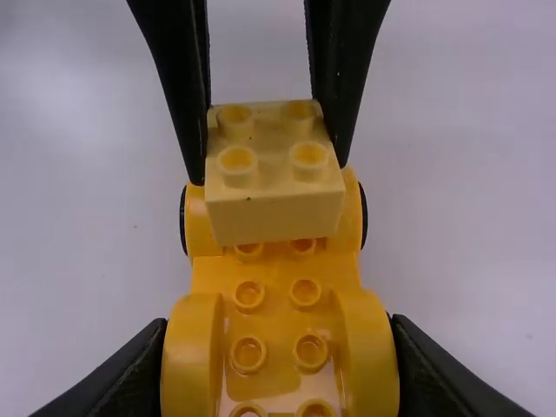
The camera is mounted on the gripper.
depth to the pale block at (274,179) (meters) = 0.083
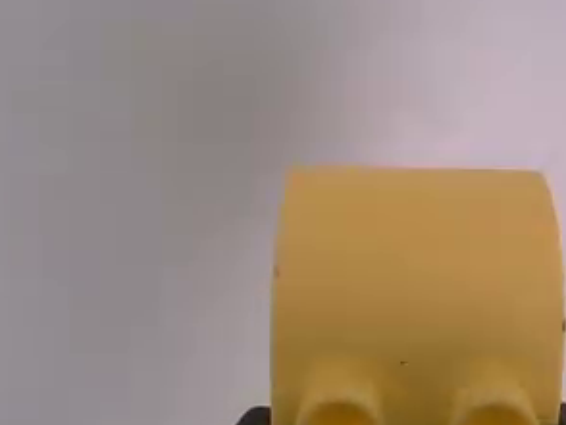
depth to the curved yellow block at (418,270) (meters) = 0.086
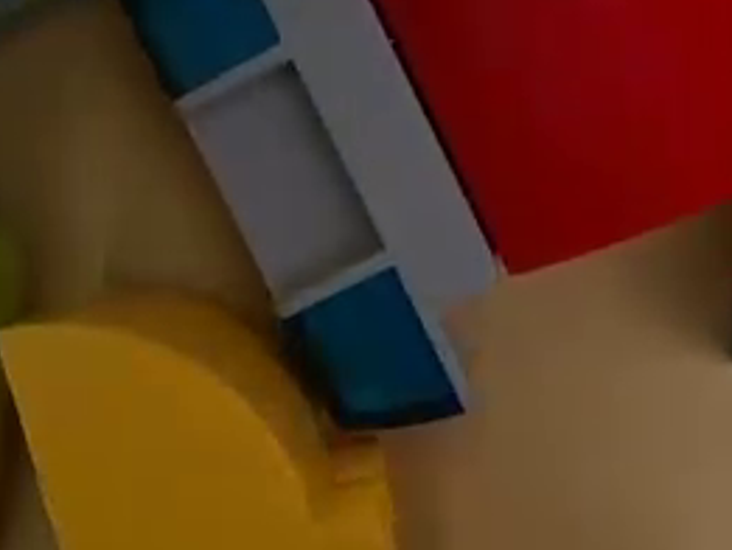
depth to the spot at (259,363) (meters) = 0.094
